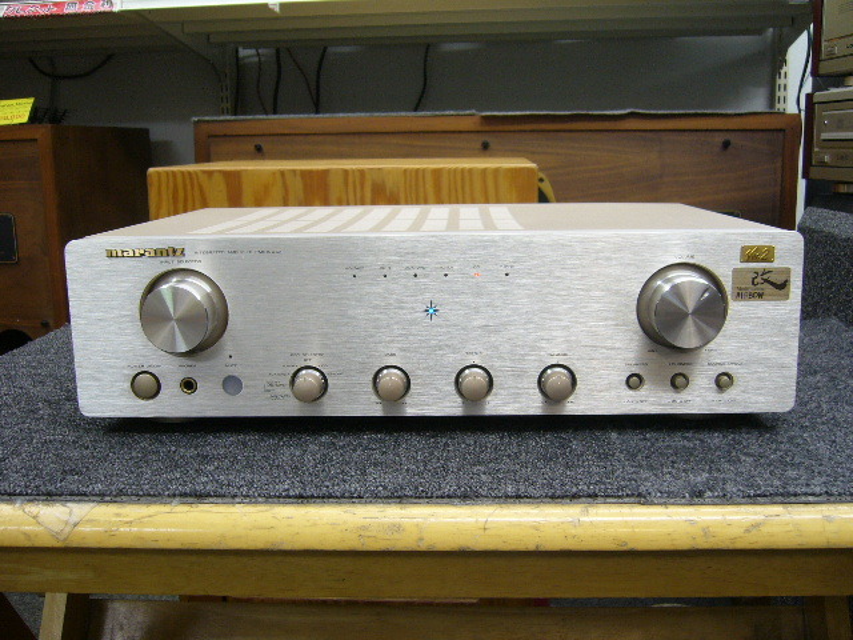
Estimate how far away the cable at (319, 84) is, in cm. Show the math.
Edges: (323, 47), (315, 113)
True span ≈ 14.3 cm
Apparent span = √((323 - 315)² + (113 - 47)²) = 66 px
Focal length ≈ 860 px
Depth = focal length × true span / apparent span = 860 × 14.3 / 66 = 186.3 cm
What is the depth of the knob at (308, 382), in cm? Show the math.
Edges: (290, 384), (328, 384)
True span ≈ 2.3 cm
Apparent span = 328 - 290 = 38 px
Depth = focal length × true span / apparent span = 860 × 2.3 / 38 = 52.1 cm
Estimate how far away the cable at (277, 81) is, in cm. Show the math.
Edges: (279, 48), (275, 115)
True span ≈ 14.2 cm
Apparent span = √((279 - 275)² + (115 - 48)²) = 67 px
Depth = focal length × true span / apparent span = 860 × 14.2 / 67 = 182.3 cm
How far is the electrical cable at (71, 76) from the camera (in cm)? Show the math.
Edges: (27, 61), (114, 58)
True span ≈ 18.8 cm
Apparent span = √((114 - 27)² + (61 - 58)²) = 87 px
Depth = focal length × true span / apparent span = 860 × 18.8 / 87 = 185.8 cm
